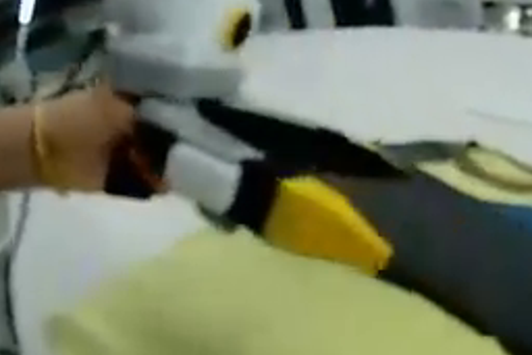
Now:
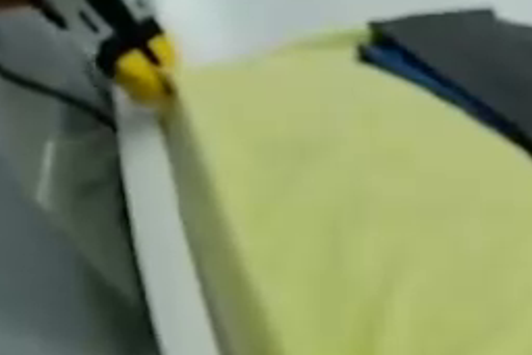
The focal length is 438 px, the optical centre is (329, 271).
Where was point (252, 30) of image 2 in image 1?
[137, 224]
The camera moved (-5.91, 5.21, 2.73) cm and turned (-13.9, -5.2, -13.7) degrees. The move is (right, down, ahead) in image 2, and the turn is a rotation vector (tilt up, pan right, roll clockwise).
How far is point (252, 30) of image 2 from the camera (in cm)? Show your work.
Match in image 1: (137, 224)
Lens distortion: too large to triangulate
Depth ≈ 40.8 cm
